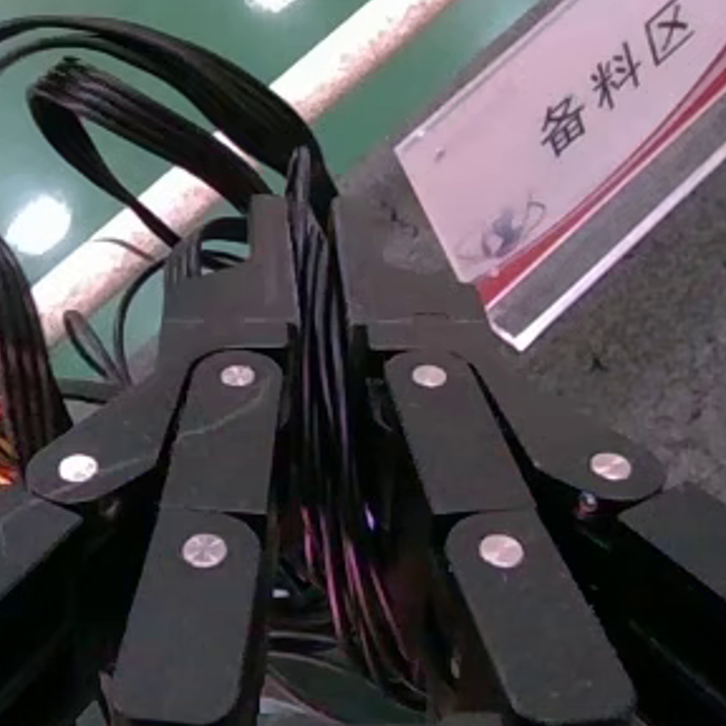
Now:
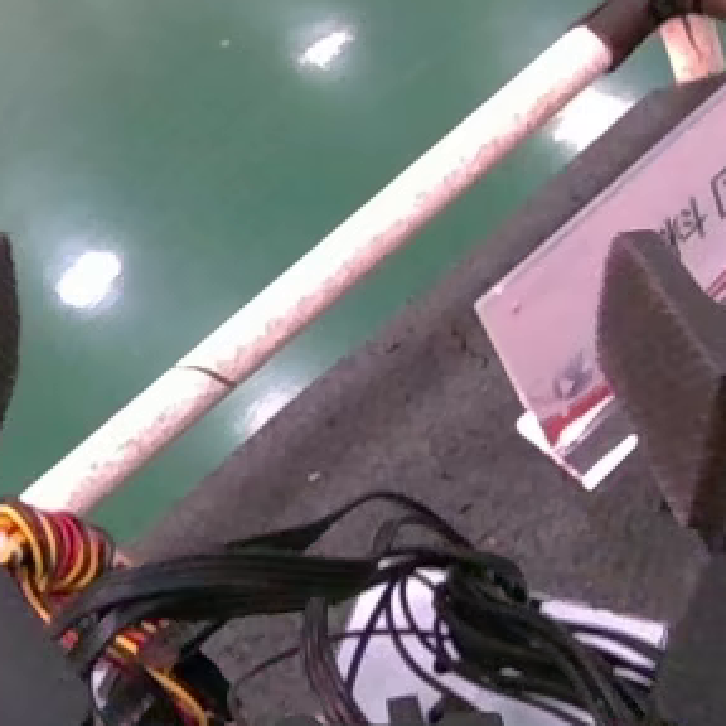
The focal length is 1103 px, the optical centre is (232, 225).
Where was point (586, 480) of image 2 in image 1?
[517, 342]
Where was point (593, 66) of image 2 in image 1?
out of view
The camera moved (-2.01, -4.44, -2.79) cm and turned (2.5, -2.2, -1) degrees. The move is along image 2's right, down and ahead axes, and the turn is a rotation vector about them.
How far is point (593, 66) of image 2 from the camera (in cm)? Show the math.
Match in image 1: out of view, so can't triangulate
Depth: about 61.6 cm
